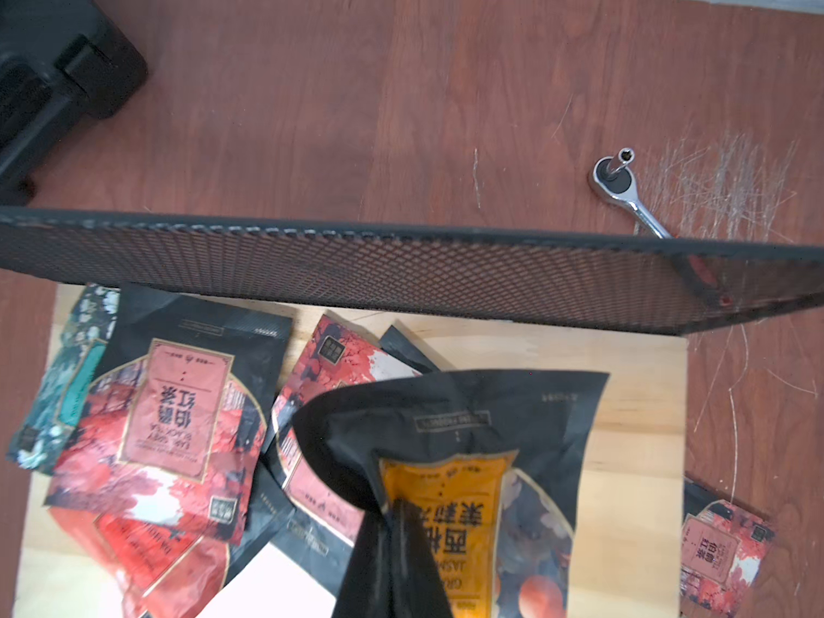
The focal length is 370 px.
(1) What's the grasp width for the orange label at <168, 438>?
Solution: My estimate is 3.5 centimeters.
(2) the depth at the orange label at <168, 438>?
Solution: Looks like 15.3 centimeters.
